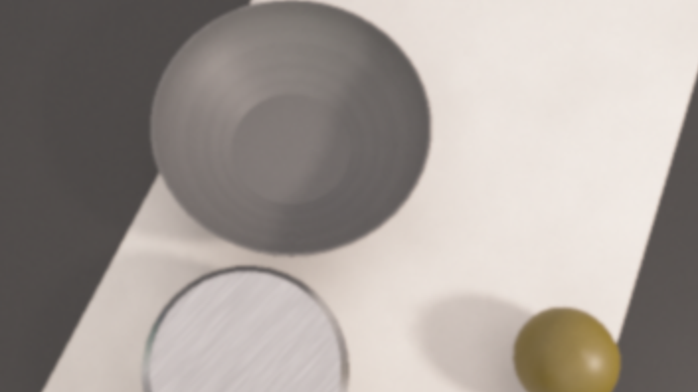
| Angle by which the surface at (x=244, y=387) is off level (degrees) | 0° |
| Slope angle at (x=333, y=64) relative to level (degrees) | 37° |
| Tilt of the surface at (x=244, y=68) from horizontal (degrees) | 37° |
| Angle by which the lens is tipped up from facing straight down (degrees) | 20° |
